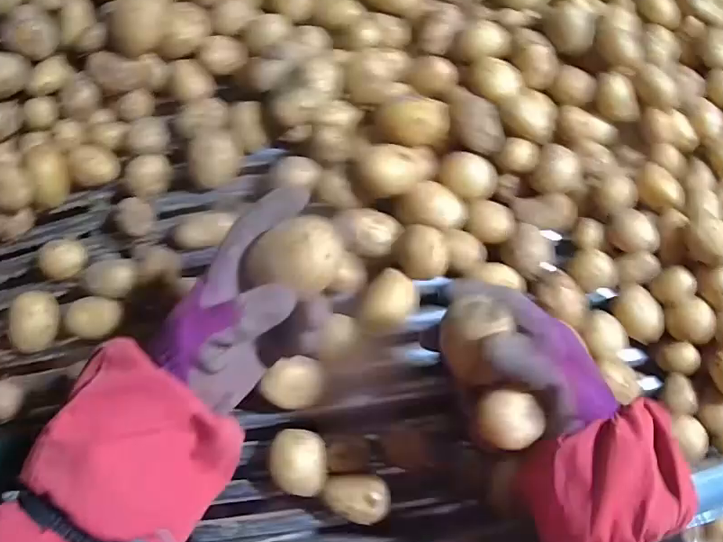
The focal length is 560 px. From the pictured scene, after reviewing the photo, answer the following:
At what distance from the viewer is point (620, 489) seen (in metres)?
0.284

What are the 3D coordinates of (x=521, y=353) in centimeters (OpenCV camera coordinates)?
(9.3, 4.5, 30.8)

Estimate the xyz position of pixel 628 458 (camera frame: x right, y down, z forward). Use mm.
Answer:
(160, 102, 287)

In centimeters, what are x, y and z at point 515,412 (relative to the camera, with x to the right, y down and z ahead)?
(9.2, 8.0, 31.2)

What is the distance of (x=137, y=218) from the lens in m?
0.465

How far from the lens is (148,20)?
45.5 centimetres

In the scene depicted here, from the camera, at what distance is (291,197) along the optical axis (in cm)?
33.7

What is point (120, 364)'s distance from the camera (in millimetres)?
299

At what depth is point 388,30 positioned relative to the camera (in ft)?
1.713

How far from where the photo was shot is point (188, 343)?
0.300 metres

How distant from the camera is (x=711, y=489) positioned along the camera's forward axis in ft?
1.417

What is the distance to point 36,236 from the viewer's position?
1.637 feet
